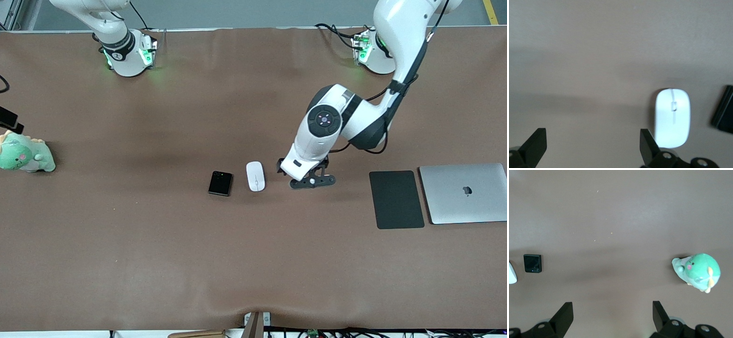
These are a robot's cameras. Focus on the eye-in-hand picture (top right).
Operator: Measure the gap from the fingertips to the mouse at column 671, row 118.
a) 25.6 cm
b) 15.4 cm
Robot: b
